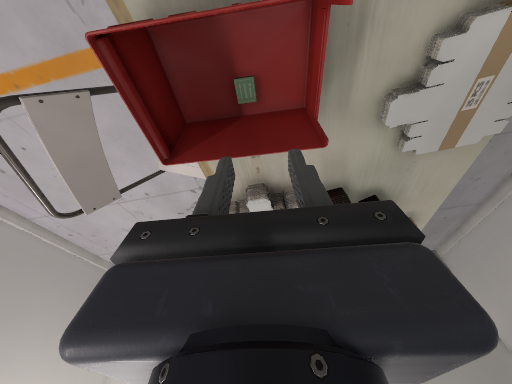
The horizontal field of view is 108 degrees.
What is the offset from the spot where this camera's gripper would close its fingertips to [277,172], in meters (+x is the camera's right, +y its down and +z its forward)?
(0.048, -0.022, 0.283)

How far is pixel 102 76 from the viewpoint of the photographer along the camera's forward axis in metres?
0.947

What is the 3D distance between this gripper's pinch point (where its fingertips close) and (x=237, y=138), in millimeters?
147

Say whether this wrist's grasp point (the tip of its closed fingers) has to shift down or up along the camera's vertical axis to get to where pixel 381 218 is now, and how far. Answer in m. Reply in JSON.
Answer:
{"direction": "down", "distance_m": 0.035}

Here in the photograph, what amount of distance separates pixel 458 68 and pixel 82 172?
0.933 m

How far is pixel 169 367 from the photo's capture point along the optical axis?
3.9 centimetres

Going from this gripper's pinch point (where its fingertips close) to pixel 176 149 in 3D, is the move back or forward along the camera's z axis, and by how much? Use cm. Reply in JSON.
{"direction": "forward", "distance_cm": 13.1}

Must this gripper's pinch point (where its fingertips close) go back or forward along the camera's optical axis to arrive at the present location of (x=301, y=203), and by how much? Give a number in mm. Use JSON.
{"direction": "back", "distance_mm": 57}

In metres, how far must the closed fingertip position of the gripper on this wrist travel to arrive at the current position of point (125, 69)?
0.194

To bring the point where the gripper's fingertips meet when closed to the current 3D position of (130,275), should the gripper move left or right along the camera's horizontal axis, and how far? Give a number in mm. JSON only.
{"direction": "left", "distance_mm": 45}

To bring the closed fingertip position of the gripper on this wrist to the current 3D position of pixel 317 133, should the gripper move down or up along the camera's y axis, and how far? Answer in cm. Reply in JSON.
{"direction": "up", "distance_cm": 6.1}

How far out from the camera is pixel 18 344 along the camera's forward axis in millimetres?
1620

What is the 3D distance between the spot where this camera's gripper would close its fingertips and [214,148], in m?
0.142

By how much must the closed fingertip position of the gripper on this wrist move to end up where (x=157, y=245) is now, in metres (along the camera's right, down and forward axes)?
(-0.042, 0.045, -0.091)

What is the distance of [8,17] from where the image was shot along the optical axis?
787 millimetres

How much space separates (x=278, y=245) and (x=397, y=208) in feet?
0.158

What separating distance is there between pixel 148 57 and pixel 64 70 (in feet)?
3.718

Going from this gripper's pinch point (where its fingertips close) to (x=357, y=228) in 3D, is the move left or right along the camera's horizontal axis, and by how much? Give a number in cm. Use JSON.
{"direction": "right", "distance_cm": 3.2}

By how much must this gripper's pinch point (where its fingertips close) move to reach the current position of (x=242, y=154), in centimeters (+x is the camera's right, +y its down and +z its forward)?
(-2.3, -2.8, 10.0)

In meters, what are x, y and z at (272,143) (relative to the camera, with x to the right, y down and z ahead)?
(0.024, -0.071, 0.271)
